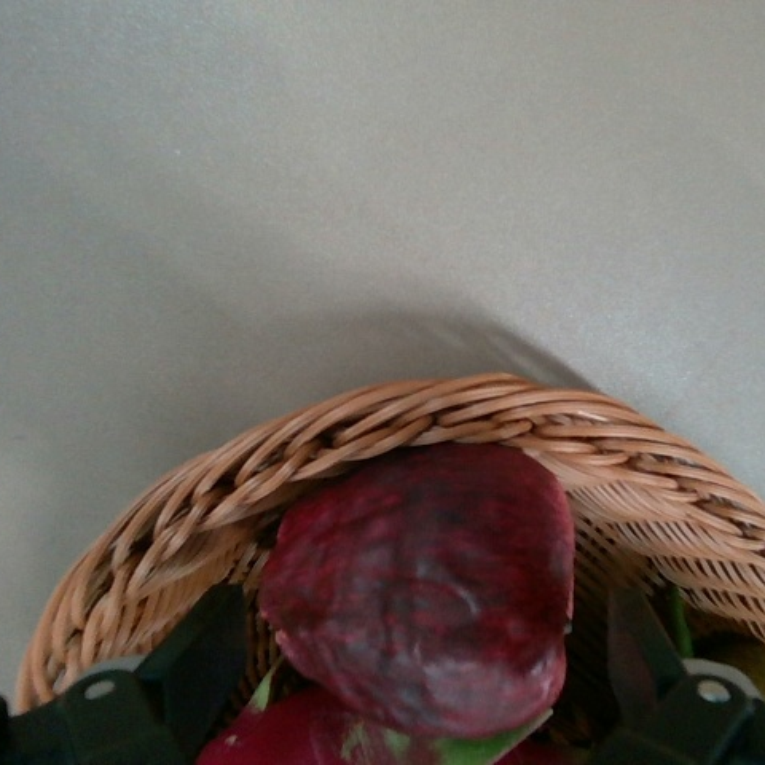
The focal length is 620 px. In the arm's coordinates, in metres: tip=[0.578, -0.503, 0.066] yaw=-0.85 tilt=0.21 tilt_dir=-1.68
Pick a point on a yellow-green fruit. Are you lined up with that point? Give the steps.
Yellow-green fruit: pixel (749, 654)
Spot straight below the gripper: (426, 622)
Offset right in the picture ≈ 0.122 m
Offset up in the picture ≈ -0.053 m
Picture right, in the arm's axes = (cos(yaw), sin(yaw)) = (cos(-0.85), sin(-0.85)) = (0.660, -0.751)
Picture up, in the arm's axes = (-sin(yaw), cos(yaw)) = (0.751, 0.660)
Move = offset right · picture right + offset up · picture up = 0.122 · (0.660, -0.751) + (-0.053) · (0.751, 0.660) = (0.041, -0.127) m
Goal = tip + move = (0.578, -0.503) + (0.041, -0.127) = (0.619, -0.630) m
Length of the move = √(0.041² + (-0.127)²) = 0.133 m
Lined up (within 0.02 m)? 0.133 ≥ 0.02, so no
